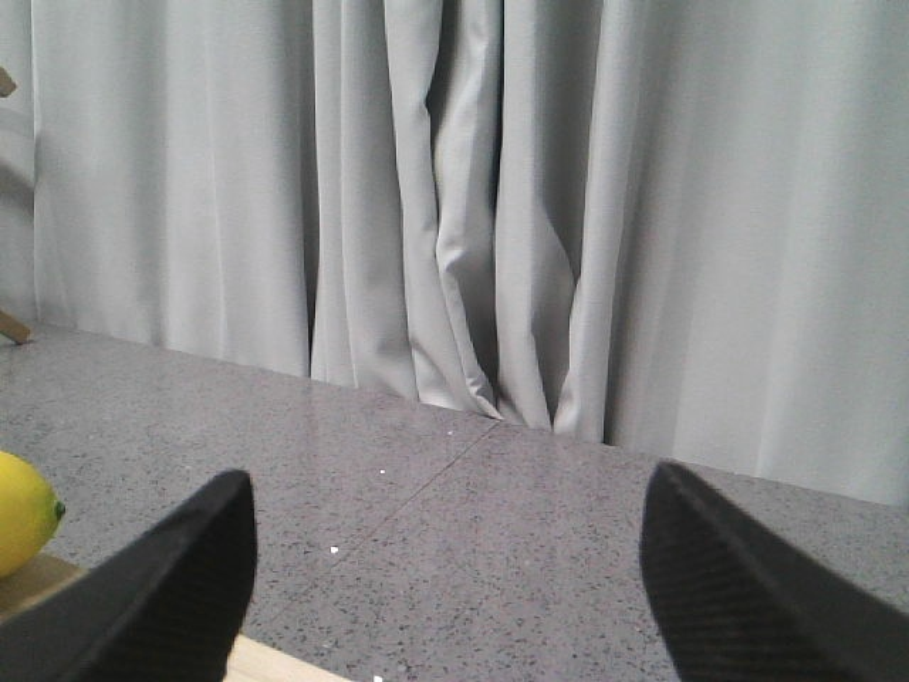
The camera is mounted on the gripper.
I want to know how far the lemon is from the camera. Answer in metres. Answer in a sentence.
Relative to the camera, the lemon sits at a depth of 0.296 m.
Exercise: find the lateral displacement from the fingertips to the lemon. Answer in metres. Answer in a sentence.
The sideways correction needed to align the end effector with the lemon is 0.178 m left.
